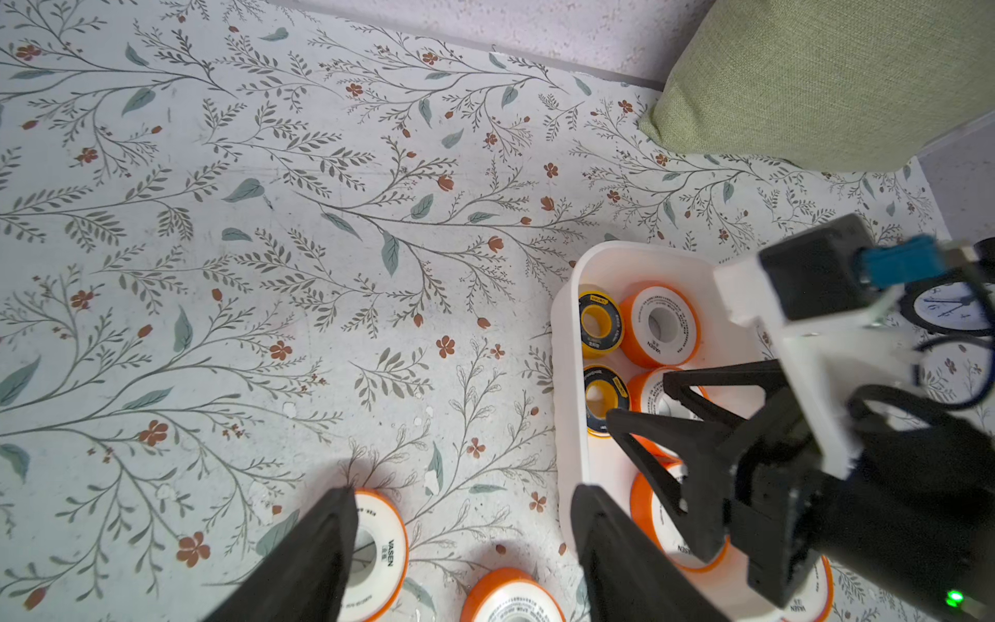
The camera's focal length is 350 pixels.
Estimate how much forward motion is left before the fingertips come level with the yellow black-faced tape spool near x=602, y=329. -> approximately 207 mm
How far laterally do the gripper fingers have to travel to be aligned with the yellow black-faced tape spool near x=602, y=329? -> right 114 mm
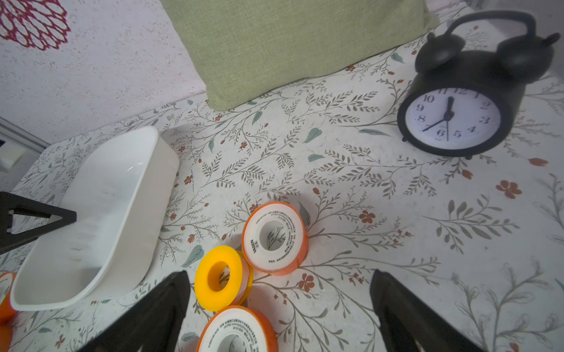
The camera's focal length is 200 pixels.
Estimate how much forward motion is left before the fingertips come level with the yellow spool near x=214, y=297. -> approximately 64 mm
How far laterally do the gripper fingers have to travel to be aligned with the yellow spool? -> left 68 mm
